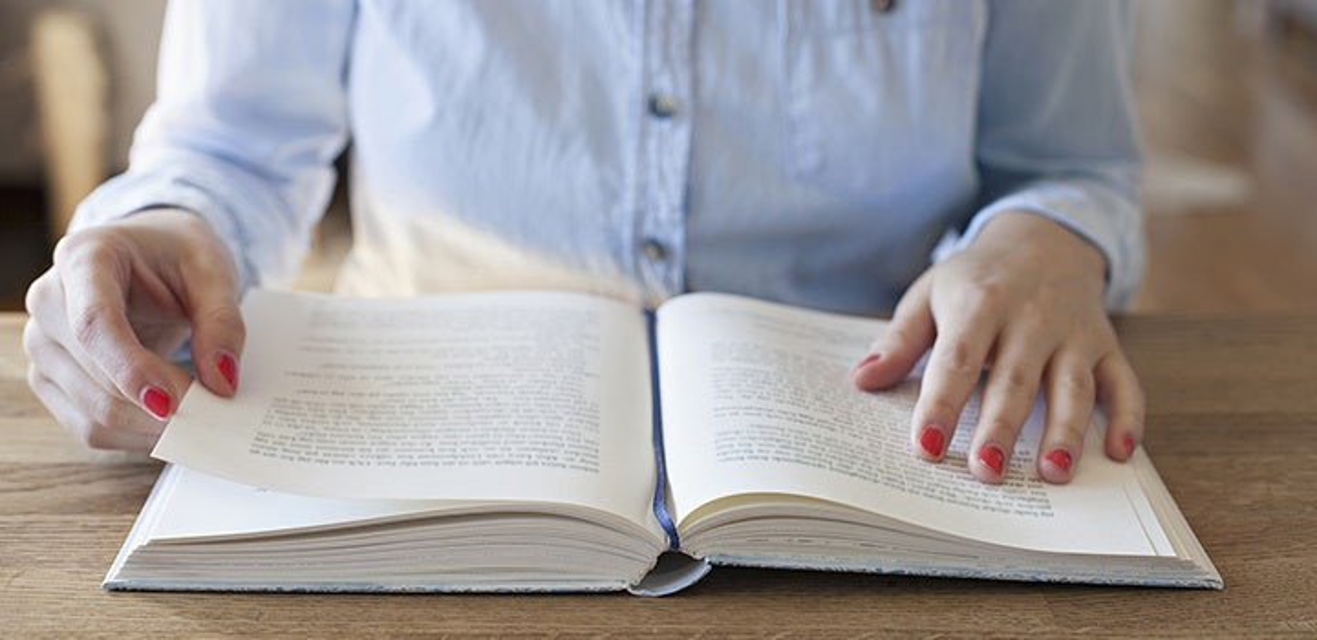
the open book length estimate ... 320 millimetres
